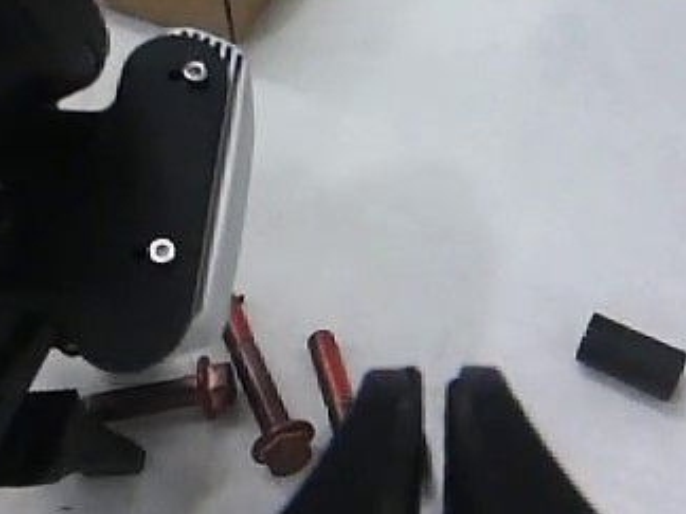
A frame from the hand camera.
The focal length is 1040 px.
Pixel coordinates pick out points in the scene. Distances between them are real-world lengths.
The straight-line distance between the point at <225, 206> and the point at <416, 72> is 22.9 cm.
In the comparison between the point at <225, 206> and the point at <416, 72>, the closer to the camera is the point at <225, 206>.
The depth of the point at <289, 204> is 39.5 cm.
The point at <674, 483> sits 33.4 cm from the camera.
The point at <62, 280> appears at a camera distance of 21.9 cm.
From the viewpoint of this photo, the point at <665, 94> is 41.9 cm away.
